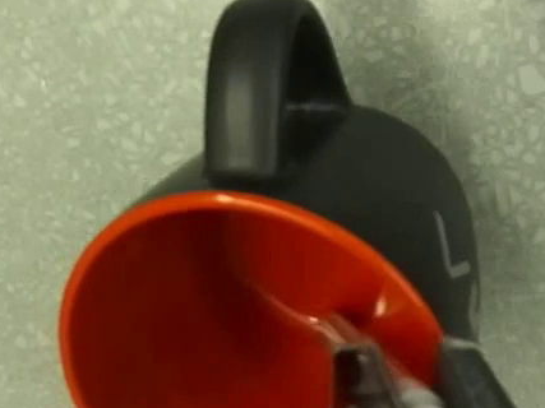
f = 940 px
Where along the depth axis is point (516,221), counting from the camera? 25.0 centimeters.
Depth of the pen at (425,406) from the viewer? 15.5 centimeters.
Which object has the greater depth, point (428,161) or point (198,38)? Point (198,38).
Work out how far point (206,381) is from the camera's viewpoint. 23.7 centimeters.
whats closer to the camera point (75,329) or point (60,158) Point (75,329).
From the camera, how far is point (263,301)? 26.5 centimeters.
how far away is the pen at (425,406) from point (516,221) 10.7 centimeters.
